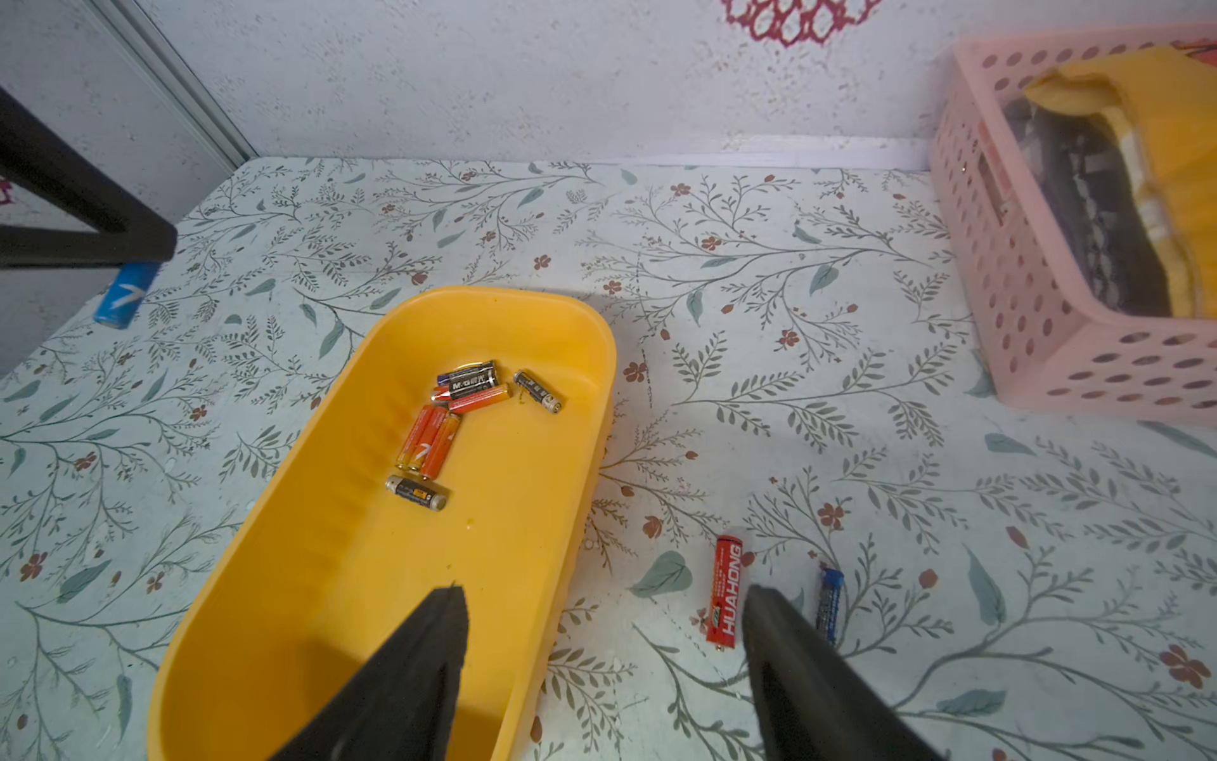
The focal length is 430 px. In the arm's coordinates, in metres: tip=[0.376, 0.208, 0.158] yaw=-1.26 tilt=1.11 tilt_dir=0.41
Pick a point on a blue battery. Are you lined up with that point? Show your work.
Blue battery: pixel (128, 289)
Spot straight below the gripper: (659, 670)
Error right in the image: about -0.194 m
Error up in the image: about 0.110 m
Image right, in the arm's axes = (cos(yaw), sin(yaw)) = (cos(-1.26), sin(-1.26)) = (0.306, -0.952)
Image up, in the arm's axes = (-sin(yaw), cos(yaw)) = (0.952, 0.306)
Move = error right * image right + error up * image up = -0.194 * (0.306, -0.952) + 0.110 * (0.952, 0.306) = (0.045, 0.218) m
Goal = tip + move = (0.376, 0.208) + (0.045, 0.218) = (0.421, 0.426) m
Length of the move = sqrt(0.045^2 + 0.218^2) = 0.223 m
Lined up (within 0.02 m)? 0.223 >= 0.02, so no
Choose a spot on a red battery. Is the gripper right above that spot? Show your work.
Red battery: pixel (729, 550)
Spot straight below the gripper: (659, 670)
Error right in the image: about 0.041 m
Error up in the image: about 0.048 m
Image right, in the arm's axes = (cos(yaw), sin(yaw)) = (cos(-1.26), sin(-1.26)) = (0.306, -0.952)
Image up, in the arm's axes = (-sin(yaw), cos(yaw)) = (0.952, 0.306)
Move = error right * image right + error up * image up = 0.041 * (0.306, -0.952) + 0.048 * (0.952, 0.306) = (0.058, -0.024) m
Goal = tip + move = (0.376, 0.208) + (0.058, -0.024) = (0.434, 0.184) m
Length of the move = sqrt(0.058^2 + (-0.024)^2) = 0.063 m
Lined up (within 0.02 m)? 0.063 >= 0.02, so no
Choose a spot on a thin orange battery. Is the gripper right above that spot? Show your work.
Thin orange battery: pixel (437, 455)
Spot straight below the gripper: (659, 670)
Error right in the image: about -0.138 m
Error up in the image: about 0.110 m
Image right, in the arm's axes = (cos(yaw), sin(yaw)) = (cos(-1.26), sin(-1.26)) = (0.306, -0.952)
Image up, in the arm's axes = (-sin(yaw), cos(yaw)) = (0.952, 0.306)
Move = error right * image right + error up * image up = -0.138 * (0.306, -0.952) + 0.110 * (0.952, 0.306) = (0.062, 0.165) m
Goal = tip + move = (0.376, 0.208) + (0.062, 0.165) = (0.438, 0.373) m
Length of the move = sqrt(0.062^2 + 0.165^2) = 0.176 m
Lined up (within 0.02 m)? 0.176 >= 0.02, so no
